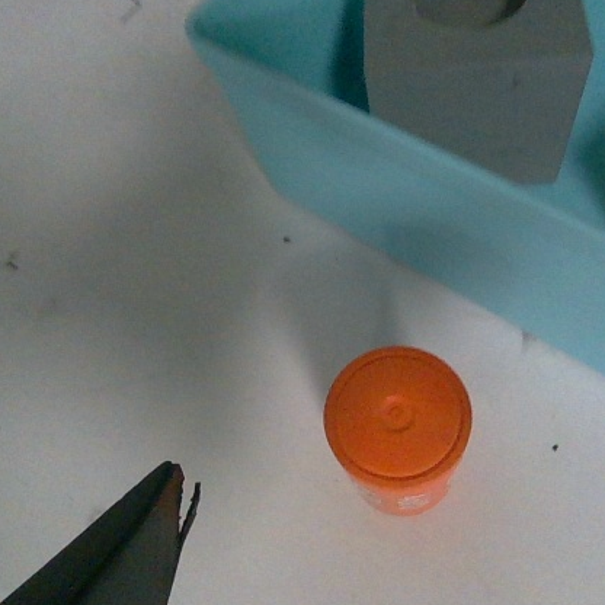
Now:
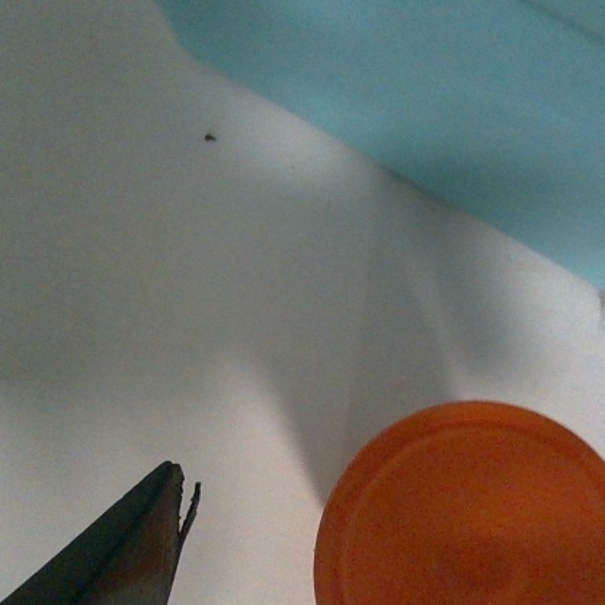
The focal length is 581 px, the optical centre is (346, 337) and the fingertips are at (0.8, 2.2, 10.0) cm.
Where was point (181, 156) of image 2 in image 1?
[268, 251]
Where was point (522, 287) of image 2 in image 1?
[472, 327]
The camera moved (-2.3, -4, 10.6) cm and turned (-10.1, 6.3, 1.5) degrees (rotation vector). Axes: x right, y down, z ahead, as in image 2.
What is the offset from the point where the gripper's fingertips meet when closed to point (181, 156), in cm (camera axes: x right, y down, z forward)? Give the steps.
In image 1: (268, 251)
Lens distortion: small
Without the rotation = (268, 251) rotated by (10.1, -6.3, -1.5) degrees = (193, 142)
Parallax in y = 142 - 156 = -14 px
Pixels from centre = 142 - 337 = -195 px
Depth = (focal length · move down - pixels from centre · move ahead) / parallax = (581 · (-4) - (-195) · 10.6) / (-14) = (-2324 - (-2067)) / (-14) = -257 / (-14) = 18.4 cm
Right of the camera = (x - centre x) · depth / focal length = (181 - 346) · 18.4 / 581 = -5.2 cm
Down from the camera = (y - centre y) · depth / focal length = (156 - 337) · 18.4 / 581 = -5.7 cm
From the fingertips = (right, down, depth) - fingertips = (-5.2, -5.7, 18.4) - (0.8, 2.2, 10.0) = (-6.0, -7.9, 8.4) cm
Between the fingers? no
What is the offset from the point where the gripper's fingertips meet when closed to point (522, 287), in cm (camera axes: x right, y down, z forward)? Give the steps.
In image 1: (472, 327)
Lens distortion: small
Without the rotation = (472, 327) rotated by (10.1, -6.3, -1.5) degrees = (406, 222)
Parallax in x = 406 - 522 = -116 px
Pixels from centre = 406 - 346 = 60 px
Depth = (focal length · move right - pixels from centre · move ahead) / parallax = (581 · (-2.3) - 60 · 10.6) / (-116) = (-1336.3 - 636) / (-116) = -1972.3 / (-116) = 17.0 cm
Right of the camera = (x - centre x) · depth / focal length = (522 - 346) · 17.0 / 581 = 5.1 cm
Down from the camera = (y - centre y) · depth / focal length = (287 - 337) · 17.0 / 581 = -1.5 cm
From the fingertips = (right, down, depth) - fingertips = (5.1, -1.5, 17.0) - (0.8, 2.2, 10.0) = (4.3, -3.7, 7.0) cm
Between the fingers? no
